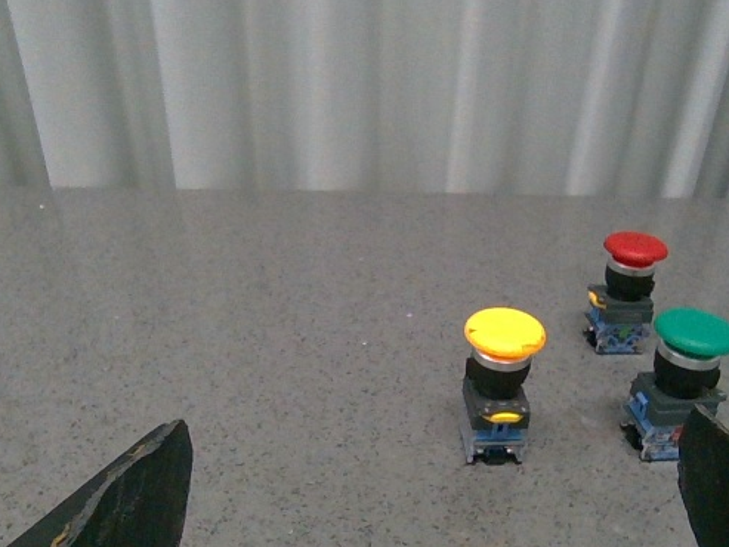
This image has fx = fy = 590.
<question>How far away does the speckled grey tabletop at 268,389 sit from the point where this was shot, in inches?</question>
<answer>Roughly 14.2 in.</answer>
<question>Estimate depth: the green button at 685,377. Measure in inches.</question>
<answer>The depth is 11.2 in.</answer>
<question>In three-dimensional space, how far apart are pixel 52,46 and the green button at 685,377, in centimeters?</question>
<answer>Around 68.2 cm.</answer>
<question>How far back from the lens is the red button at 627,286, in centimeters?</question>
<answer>Depth: 37.6 cm.</answer>
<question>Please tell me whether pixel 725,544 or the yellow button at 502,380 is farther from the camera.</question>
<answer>The yellow button at 502,380, it's more distant.</answer>
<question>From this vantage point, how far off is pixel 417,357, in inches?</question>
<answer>15.4 in.</answer>
